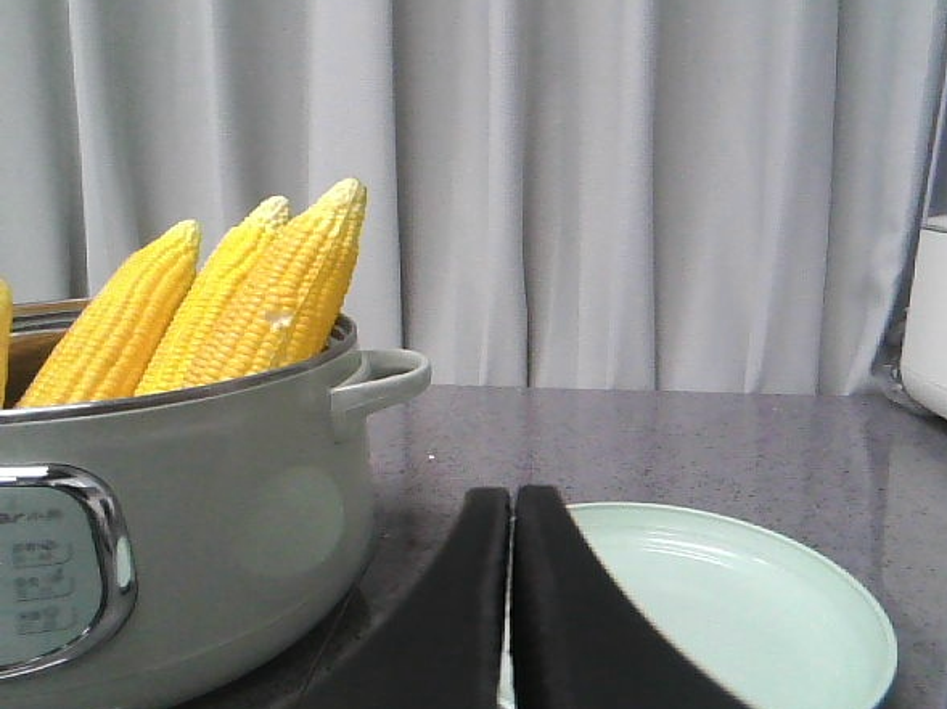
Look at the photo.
gripper to the cream plate near (795, 637) move?? left right up down fwd back
Answer: 12.7 cm right, 18.0 cm down, 18.6 cm forward.
distance camera the pot near (184, 528)
Answer: Around 29.1 cm.
Side offset from my fingertips to the corn near (98, 362)?
Answer: 20.7 cm left.
Does the pot near (184, 528) appear on the left or right relative to the tool tip?
Answer: Left.
In the direction the gripper is pointing, how far off is the corn near (98, 362)?
Answer: Around 27.5 cm.
